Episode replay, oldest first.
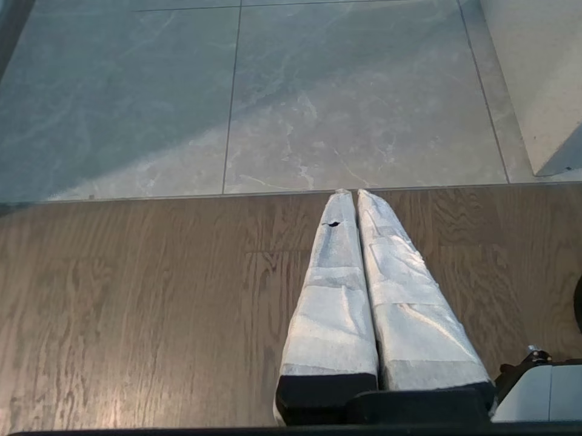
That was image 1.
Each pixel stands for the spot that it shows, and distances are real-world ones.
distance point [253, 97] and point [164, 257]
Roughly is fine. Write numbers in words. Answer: four hundred forty-three millimetres
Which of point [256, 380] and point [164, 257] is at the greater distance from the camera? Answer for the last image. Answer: point [164, 257]
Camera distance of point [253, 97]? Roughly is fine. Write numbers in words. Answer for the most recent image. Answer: nine hundred eighty-two millimetres
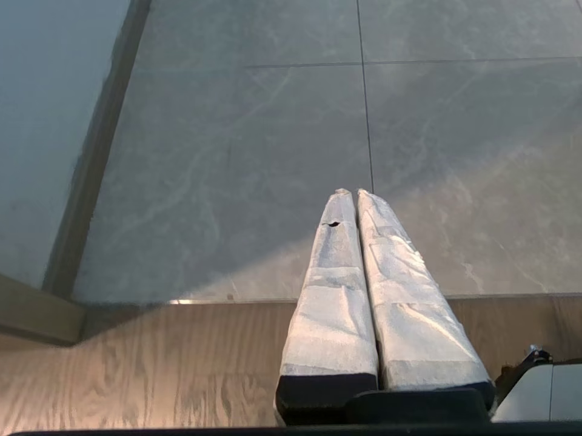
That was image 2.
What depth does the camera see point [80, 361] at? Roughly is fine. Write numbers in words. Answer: seven hundred thirty-six millimetres
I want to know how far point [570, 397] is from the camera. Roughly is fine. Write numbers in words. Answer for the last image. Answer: four hundred seven millimetres
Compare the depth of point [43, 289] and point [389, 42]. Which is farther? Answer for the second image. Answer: point [389, 42]
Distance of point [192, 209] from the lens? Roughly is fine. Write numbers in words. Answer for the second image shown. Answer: eight hundred fifty-nine millimetres
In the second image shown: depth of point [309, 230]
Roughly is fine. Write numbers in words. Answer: eight hundred two millimetres
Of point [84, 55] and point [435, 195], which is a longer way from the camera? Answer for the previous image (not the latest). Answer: point [84, 55]
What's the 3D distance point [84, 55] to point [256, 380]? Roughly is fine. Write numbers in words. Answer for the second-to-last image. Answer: nine hundred fifty-four millimetres
